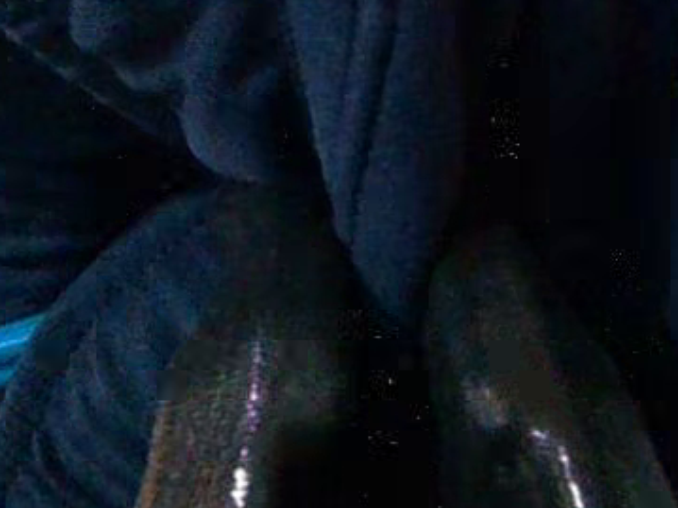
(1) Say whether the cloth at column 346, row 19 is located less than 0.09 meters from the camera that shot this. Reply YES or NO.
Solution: YES
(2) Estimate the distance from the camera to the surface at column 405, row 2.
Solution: 0.066 meters
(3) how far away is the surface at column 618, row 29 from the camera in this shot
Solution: 0.082 meters
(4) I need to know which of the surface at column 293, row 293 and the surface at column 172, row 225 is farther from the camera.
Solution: the surface at column 172, row 225
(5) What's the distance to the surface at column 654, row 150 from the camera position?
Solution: 0.088 meters
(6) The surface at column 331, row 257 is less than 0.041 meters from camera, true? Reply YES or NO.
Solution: NO
